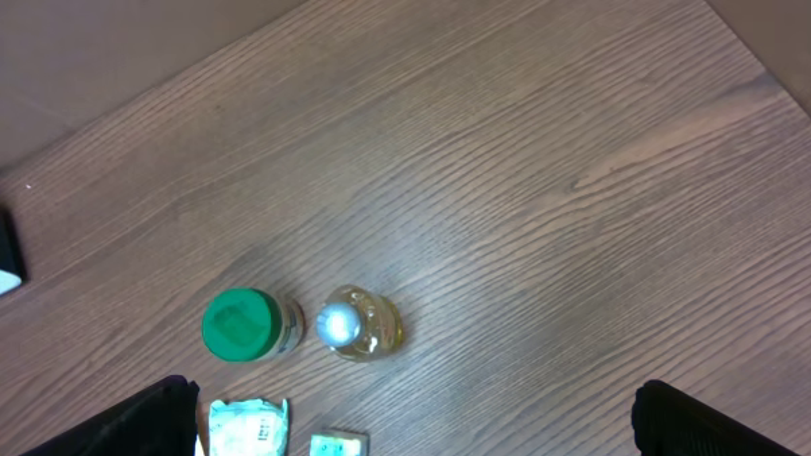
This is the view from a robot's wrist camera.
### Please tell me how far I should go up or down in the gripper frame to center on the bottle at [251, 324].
15.6 centimeters down

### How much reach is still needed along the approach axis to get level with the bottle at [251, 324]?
24.8 centimeters

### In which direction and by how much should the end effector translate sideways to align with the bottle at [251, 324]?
15.6 centimeters left

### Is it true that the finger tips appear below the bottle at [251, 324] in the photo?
yes

